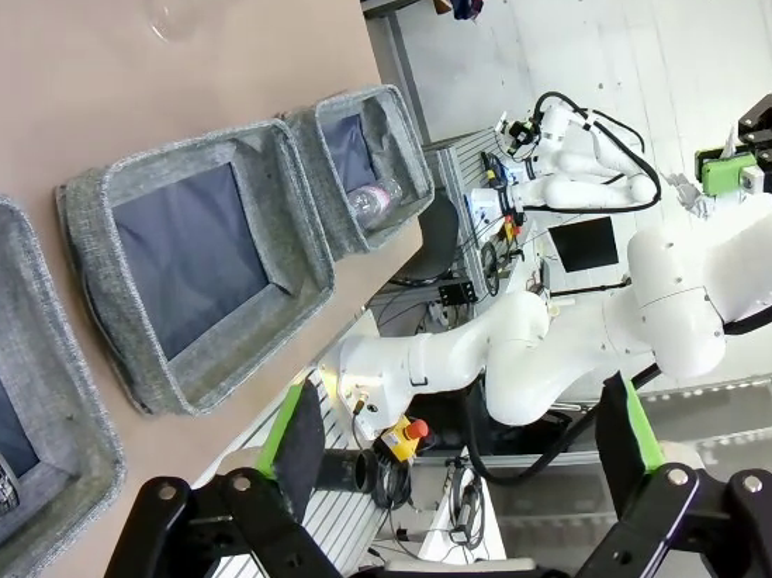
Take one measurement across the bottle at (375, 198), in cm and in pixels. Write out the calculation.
True size ≈ 5.8 cm
Opposite edges: (368, 184), (385, 217)
Size in the image = √((385 − 368)² + (217 − 184)²) = 37 px
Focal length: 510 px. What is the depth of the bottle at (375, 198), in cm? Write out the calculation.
Distance = focal length × true size / size in the image = 510 × 5.8 / 37 = 79.9 cm
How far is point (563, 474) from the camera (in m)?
3.38
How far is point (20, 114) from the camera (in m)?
0.31
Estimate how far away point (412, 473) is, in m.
1.18
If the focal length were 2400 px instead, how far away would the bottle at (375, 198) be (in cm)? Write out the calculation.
Distance = focal length × true size / size in the image = 2400 × 5.8 / 37 = 376.2 cm
